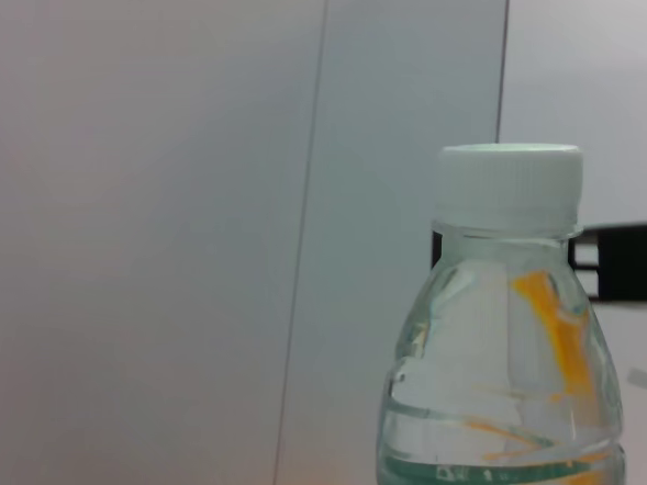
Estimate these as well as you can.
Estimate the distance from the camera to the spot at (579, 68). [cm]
91.6

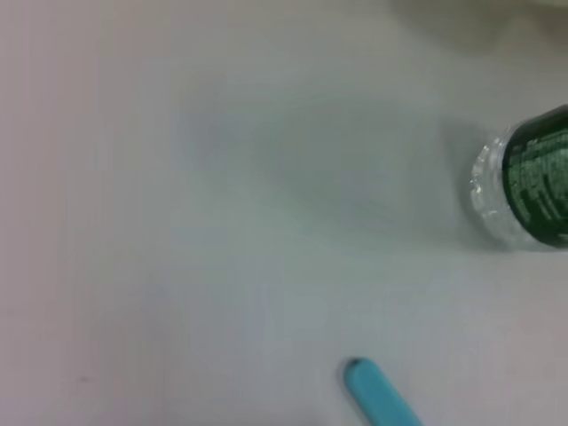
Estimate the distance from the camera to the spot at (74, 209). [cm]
20.8

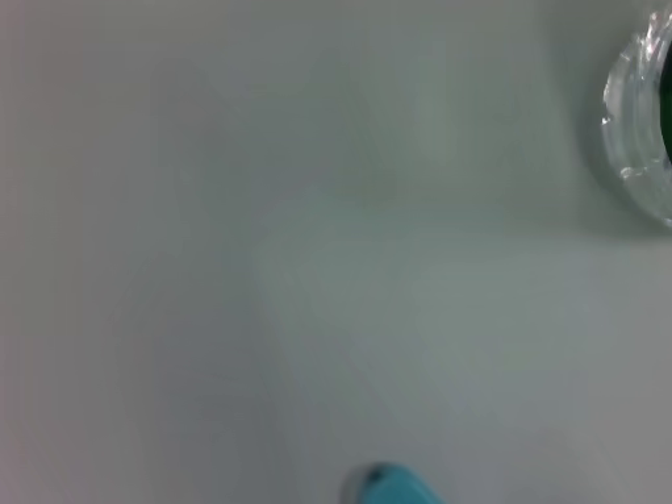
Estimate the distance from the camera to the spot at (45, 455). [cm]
16.7

